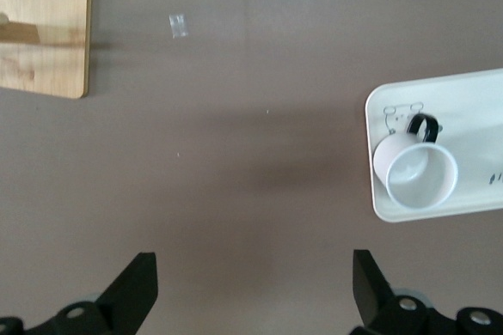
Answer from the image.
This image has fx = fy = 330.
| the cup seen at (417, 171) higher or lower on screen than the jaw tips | Higher. |
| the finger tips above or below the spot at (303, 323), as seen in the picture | Above. |
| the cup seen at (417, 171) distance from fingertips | 41.7 cm. |
